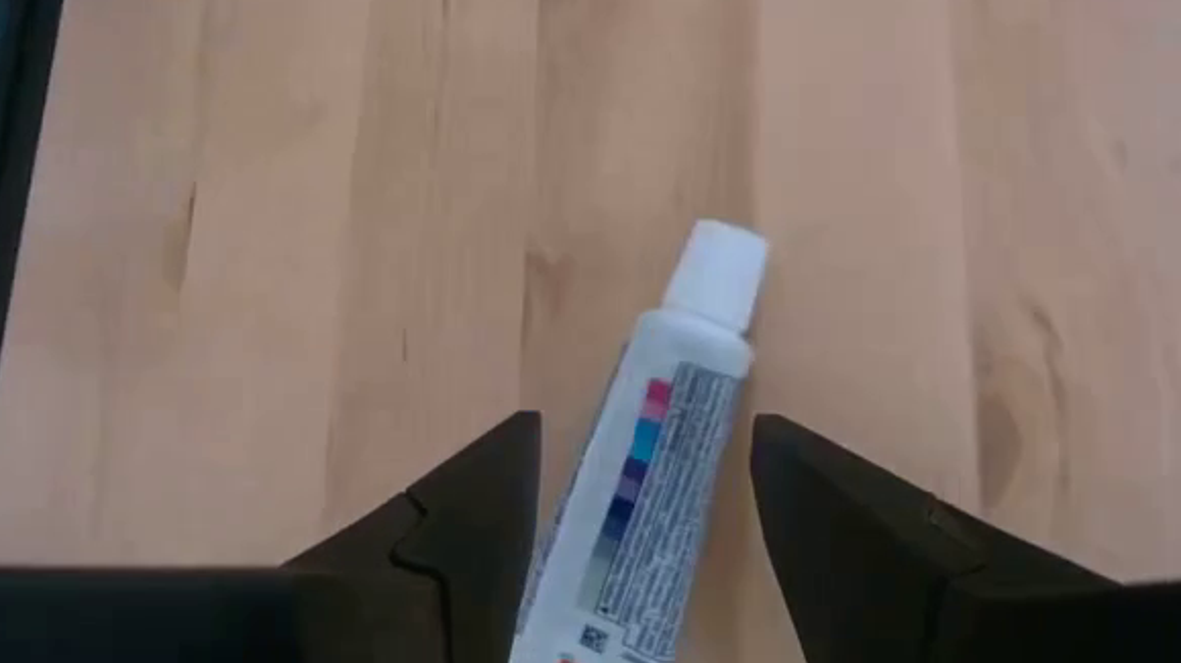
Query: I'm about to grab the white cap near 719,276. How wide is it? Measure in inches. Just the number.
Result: 0.6
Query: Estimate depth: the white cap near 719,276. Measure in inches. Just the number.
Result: 4.8
